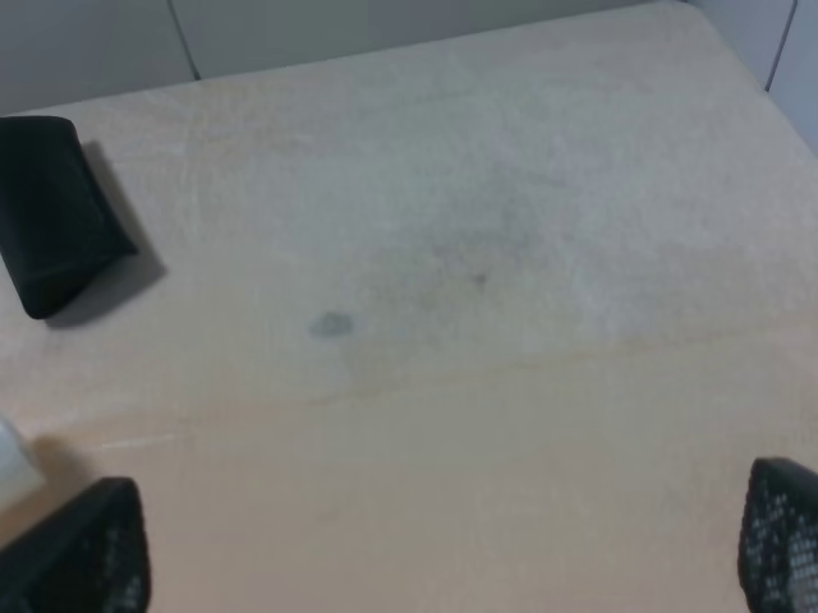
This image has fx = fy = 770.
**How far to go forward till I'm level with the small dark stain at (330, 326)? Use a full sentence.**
The approach depth from the fingertips to the small dark stain at (330, 326) is about 32.9 cm.

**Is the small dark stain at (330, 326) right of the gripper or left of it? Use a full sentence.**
For alignment with the small dark stain at (330, 326), the direction of travel is left.

